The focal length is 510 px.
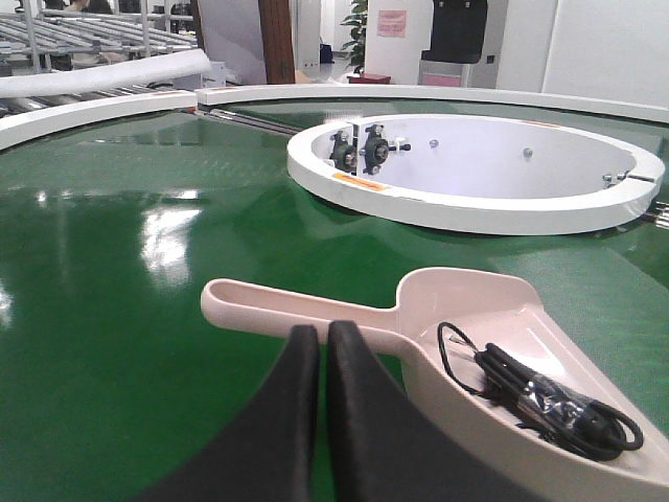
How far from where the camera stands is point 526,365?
0.388m

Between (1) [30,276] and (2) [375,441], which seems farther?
(1) [30,276]

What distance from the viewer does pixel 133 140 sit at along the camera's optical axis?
1.011 meters

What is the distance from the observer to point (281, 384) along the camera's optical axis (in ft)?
0.316

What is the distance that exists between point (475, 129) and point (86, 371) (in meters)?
0.977

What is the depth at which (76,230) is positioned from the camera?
0.595 m

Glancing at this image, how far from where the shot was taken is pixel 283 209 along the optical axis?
26.75 inches

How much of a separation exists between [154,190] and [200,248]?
8.41 inches

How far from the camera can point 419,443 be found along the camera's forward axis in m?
0.075

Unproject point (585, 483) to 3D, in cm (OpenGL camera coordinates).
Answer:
(12.4, -11.8, -24.1)

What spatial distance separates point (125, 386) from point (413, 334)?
0.212 m

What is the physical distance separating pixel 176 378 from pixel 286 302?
113mm

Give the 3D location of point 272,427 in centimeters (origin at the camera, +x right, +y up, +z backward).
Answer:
(-0.7, -3.1, -8.2)

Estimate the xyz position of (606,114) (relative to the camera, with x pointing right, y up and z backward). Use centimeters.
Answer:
(81.8, 32.5, -148.0)

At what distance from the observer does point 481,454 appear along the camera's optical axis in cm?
26.8

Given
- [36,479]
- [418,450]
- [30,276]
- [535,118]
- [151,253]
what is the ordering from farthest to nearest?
[535,118] > [151,253] > [30,276] > [36,479] > [418,450]

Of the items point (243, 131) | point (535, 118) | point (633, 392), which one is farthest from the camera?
point (535, 118)

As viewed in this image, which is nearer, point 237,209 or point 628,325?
point 628,325

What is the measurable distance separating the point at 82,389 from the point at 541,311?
371mm

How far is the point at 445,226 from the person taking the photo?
24.33 inches

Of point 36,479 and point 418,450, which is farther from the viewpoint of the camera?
point 36,479

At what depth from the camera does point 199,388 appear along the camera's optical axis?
355 mm

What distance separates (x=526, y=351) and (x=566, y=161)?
0.739 metres
